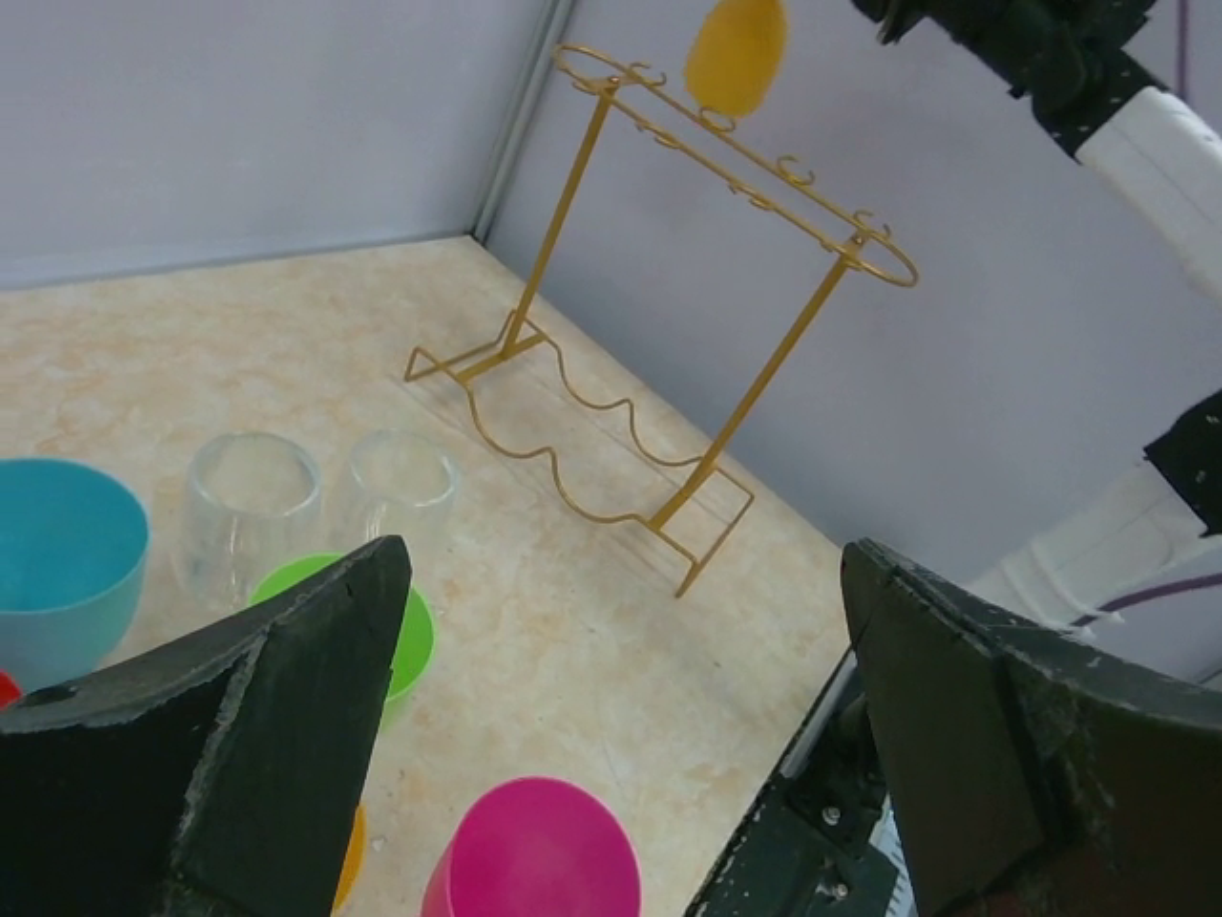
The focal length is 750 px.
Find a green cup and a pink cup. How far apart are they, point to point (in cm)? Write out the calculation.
Green cup: pixel (409, 673), depth: about 34.1 cm
Pink cup: pixel (537, 849), depth: about 34.2 cm
Gap in the image plane: about 10.0 cm
Depth gap = 34.2 - 34.1 = 0.1 cm
Distance = sqrt(gap in the image plane^2 + depth gap^2) = sqrt(10.0^2 + 0.1^2) = 10.0 cm
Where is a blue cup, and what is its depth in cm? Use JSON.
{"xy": [73, 526], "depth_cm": 34.7}
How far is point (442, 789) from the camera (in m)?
0.468
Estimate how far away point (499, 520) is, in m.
0.658
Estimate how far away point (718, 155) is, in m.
0.859
